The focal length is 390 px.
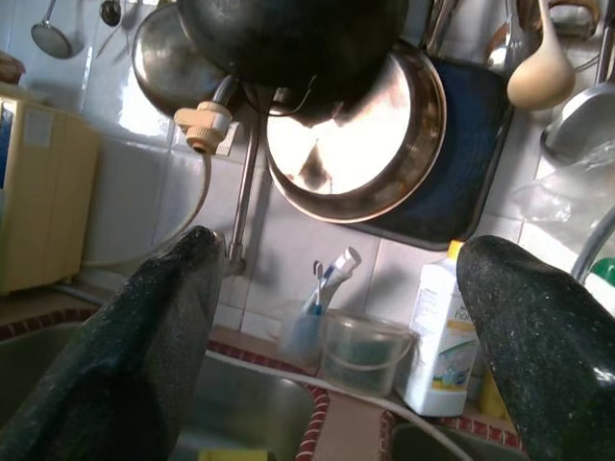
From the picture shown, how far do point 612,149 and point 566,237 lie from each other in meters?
0.14

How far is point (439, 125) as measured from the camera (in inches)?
19.82

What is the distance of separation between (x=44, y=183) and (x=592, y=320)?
0.66m

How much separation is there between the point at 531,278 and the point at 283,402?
1.689ft

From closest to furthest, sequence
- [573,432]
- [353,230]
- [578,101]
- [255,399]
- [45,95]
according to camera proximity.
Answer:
[573,432] < [578,101] < [255,399] < [353,230] < [45,95]

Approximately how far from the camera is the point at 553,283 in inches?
2.80

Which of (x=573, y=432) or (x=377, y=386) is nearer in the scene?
(x=573, y=432)

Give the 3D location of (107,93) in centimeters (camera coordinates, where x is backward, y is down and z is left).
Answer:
(-68.3, -23.2, 35.9)

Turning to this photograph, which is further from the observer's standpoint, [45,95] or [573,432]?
[45,95]

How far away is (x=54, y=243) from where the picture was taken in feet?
1.97

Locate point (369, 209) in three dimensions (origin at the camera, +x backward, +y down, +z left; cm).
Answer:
(-53.9, -2.1, -8.4)

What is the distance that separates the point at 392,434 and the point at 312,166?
356 millimetres

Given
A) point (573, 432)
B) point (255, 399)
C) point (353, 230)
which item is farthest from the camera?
point (353, 230)

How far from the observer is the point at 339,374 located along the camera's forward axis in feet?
1.61

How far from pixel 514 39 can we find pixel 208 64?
41.6 centimetres

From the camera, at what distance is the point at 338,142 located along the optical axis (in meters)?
0.52

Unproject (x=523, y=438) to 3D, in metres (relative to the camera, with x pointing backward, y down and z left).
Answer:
(-0.075, 0.042, -0.042)

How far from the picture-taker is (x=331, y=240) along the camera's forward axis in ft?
1.99

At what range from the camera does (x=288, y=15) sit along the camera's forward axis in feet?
1.42

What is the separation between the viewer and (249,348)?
0.58m

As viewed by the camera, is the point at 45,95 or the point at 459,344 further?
the point at 45,95

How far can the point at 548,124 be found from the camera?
54.3 cm

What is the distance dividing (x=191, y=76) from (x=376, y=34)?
251mm
